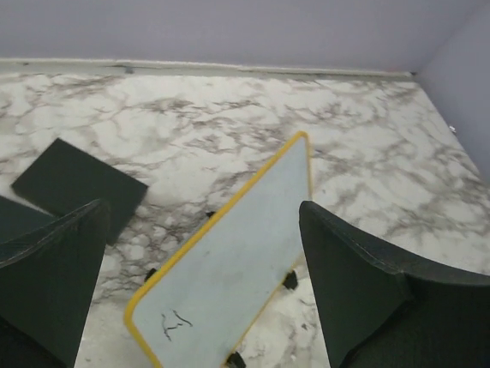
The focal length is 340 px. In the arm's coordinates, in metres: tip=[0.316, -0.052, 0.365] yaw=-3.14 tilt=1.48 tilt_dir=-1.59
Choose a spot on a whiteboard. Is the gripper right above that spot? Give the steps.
Whiteboard: at (194, 311)
Going straight down, the gripper lands at: (156, 298)
Offset right in the image ≈ 0.043 m
Offset up in the image ≈ 0.002 m
Image right, in the arm's axes = (cos(yaw), sin(yaw)) = (cos(-3.14), sin(-3.14)) = (-1.000, -0.002)
Image up, in the arm's axes = (-sin(yaw), cos(yaw)) = (0.002, -1.000)
Move = offset right × image right + offset up × image up = 0.043 × (-1.000, -0.002) + 0.002 × (0.002, -1.000) = (-0.043, -0.002) m
New position = tip + move = (0.316, -0.052) + (-0.043, -0.002) = (0.273, -0.054) m
Length of the move = √((-0.043)² + (-0.002)²) = 0.043 m
Lined up (within 0.02 m)? 0.043 ≥ 0.02, so no
